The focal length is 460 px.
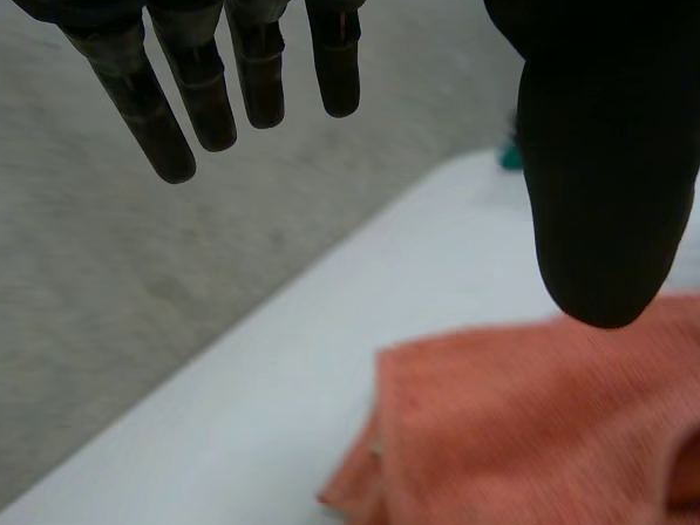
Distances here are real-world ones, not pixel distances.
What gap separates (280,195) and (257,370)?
0.312 m

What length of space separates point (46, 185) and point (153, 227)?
5.10 inches

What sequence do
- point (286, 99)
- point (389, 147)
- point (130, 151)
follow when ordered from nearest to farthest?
point (130, 151) < point (286, 99) < point (389, 147)

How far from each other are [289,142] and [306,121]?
52 millimetres

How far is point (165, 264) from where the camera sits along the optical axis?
2.038 ft

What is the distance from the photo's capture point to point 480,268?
1.610 ft

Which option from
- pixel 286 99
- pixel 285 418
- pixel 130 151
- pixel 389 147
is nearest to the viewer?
pixel 285 418

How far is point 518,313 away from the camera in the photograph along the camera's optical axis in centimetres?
39.3

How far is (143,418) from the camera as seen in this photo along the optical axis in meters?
0.546

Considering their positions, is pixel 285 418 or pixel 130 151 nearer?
pixel 285 418

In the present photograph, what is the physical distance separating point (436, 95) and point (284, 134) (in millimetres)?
389

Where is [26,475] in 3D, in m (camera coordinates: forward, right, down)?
(0.524, -0.375, 0.247)

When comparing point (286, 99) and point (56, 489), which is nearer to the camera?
point (56, 489)

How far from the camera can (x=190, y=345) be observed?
0.642m

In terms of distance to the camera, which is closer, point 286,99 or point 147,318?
point 147,318

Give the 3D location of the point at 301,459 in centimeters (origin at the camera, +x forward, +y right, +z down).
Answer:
(35.1, -3.7, 15.2)

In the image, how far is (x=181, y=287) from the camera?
24.99 inches

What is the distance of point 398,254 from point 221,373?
275 millimetres

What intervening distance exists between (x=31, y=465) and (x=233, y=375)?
25.9cm

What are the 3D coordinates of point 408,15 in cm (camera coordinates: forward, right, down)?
(90.4, 11.5, -48.7)

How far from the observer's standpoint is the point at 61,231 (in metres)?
0.545

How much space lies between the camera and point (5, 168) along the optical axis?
0.510 m

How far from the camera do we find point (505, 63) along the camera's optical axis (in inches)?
43.58
